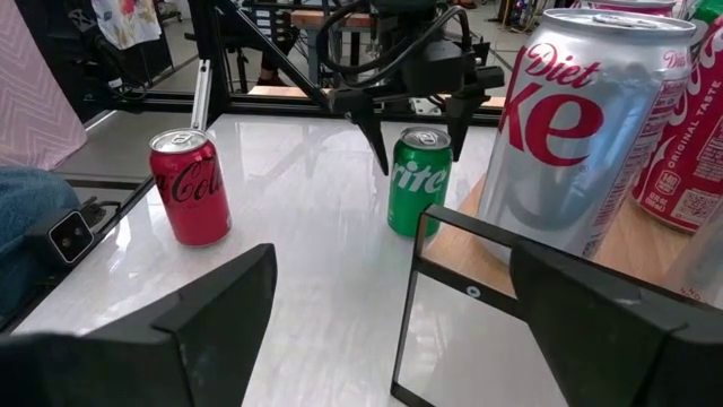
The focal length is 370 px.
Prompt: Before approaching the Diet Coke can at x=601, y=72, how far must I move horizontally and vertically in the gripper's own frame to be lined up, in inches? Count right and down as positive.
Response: 3.0, -2.1

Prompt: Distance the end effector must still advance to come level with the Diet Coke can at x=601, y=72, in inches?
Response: 1.8

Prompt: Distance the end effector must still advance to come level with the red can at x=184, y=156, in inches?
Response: 10.3

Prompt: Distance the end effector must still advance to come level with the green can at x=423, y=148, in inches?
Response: 11.0

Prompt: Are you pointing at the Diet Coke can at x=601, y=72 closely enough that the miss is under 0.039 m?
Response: no

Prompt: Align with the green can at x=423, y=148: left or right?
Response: right

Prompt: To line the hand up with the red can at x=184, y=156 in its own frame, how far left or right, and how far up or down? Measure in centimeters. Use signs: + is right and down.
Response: -19.1, 2.7

